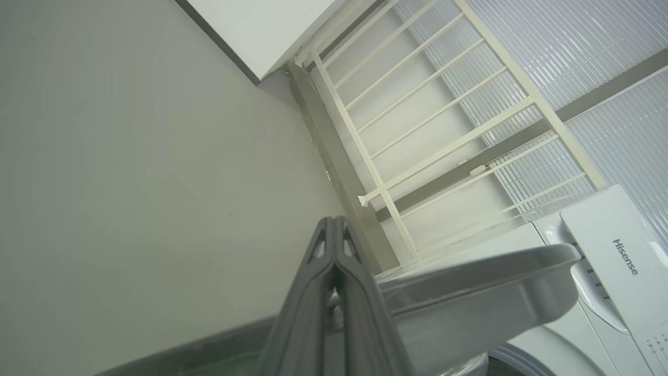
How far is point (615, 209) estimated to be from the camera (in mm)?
360

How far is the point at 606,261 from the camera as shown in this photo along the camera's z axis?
1.165 ft

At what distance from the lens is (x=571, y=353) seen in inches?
14.28

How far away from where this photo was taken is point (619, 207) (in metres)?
0.357

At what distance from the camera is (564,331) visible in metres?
0.362

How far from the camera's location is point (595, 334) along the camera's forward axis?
1.154ft

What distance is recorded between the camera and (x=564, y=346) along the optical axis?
1.204 feet

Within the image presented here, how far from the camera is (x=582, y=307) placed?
0.360m

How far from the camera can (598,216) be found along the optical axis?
0.366 metres
